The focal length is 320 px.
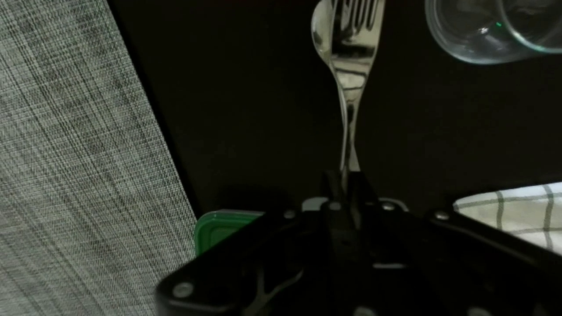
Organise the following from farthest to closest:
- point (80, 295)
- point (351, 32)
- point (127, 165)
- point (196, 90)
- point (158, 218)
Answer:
point (80, 295), point (158, 218), point (127, 165), point (196, 90), point (351, 32)

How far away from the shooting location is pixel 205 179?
0.325 meters

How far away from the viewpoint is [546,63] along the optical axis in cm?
25.5

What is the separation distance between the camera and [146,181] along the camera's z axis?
0.319 metres

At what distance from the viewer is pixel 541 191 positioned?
0.286 meters

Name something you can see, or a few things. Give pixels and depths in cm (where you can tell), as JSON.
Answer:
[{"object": "spoon", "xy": [322, 33]}, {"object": "silver fork", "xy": [354, 61], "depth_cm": 15.1}, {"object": "clear stemless glass", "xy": [465, 48]}]

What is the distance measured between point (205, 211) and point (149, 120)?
0.109 m

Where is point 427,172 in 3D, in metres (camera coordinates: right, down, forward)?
(0.134, 0.012, 0.298)

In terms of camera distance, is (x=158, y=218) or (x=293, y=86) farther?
(x=158, y=218)

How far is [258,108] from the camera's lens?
29.1cm

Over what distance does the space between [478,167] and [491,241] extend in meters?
0.217

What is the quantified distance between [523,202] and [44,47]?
43.8 centimetres

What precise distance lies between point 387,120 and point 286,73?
98mm

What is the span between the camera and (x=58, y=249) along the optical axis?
0.363 metres

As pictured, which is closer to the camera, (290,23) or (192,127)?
(290,23)

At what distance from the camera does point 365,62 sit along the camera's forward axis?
151 millimetres

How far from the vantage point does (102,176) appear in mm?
318

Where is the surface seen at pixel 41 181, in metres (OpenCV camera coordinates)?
(-0.243, 0.022, 0.325)
